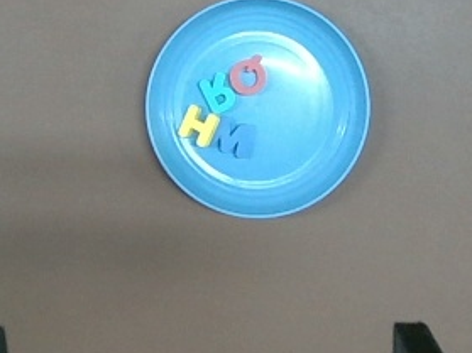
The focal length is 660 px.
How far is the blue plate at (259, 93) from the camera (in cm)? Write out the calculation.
True span ≈ 19.7 cm
Edge pixels: (146, 107), (369, 107)
Span in the image = 369 − 146 = 223 px
Distance from the camera = focal length × true span / span in the image = 660 × 19.7 / 223 = 58.3 cm
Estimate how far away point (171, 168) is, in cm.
58.2
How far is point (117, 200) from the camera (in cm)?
60.4
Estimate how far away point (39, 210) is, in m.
0.605
